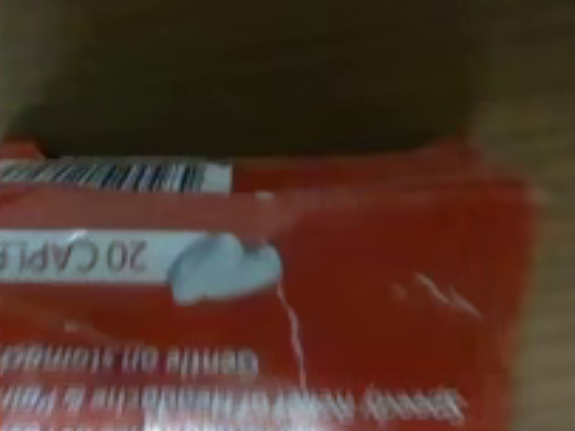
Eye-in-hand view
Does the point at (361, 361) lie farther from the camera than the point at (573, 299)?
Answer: No.
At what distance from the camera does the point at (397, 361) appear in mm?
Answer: 105mm.
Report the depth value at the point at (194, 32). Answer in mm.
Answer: 133mm.
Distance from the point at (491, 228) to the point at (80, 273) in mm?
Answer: 47mm.
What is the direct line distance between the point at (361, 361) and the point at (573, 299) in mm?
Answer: 51mm.
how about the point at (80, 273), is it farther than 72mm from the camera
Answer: Yes.
